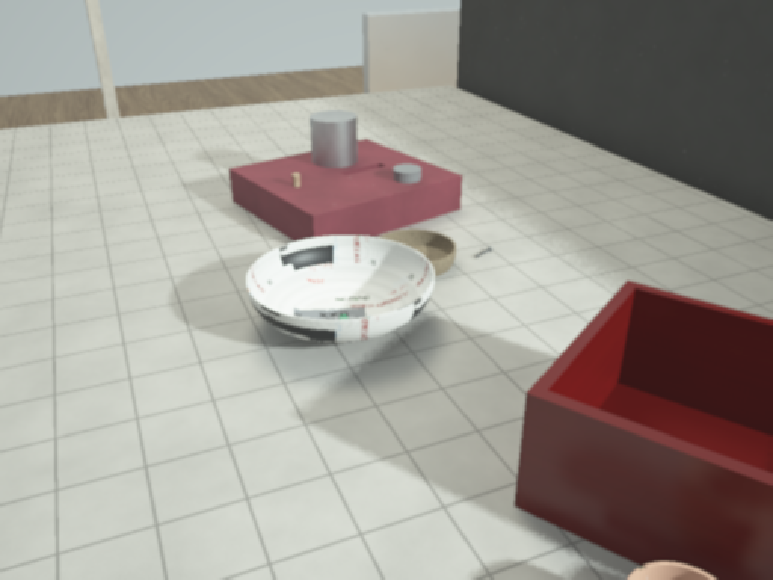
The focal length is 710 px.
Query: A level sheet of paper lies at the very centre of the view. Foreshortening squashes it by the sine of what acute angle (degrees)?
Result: around 28 degrees
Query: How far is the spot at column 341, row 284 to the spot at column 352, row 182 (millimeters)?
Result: around 176 mm
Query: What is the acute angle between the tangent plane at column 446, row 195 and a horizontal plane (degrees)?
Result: around 90 degrees
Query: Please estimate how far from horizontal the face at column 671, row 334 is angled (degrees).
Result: around 90 degrees
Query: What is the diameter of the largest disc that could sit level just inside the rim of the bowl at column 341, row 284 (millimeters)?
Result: around 144 mm
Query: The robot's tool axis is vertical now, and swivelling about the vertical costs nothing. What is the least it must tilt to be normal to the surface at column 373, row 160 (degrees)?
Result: around 1 degree
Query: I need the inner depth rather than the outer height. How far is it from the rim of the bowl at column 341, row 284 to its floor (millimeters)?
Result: around 39 mm
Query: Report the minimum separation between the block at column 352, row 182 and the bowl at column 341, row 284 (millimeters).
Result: around 56 mm
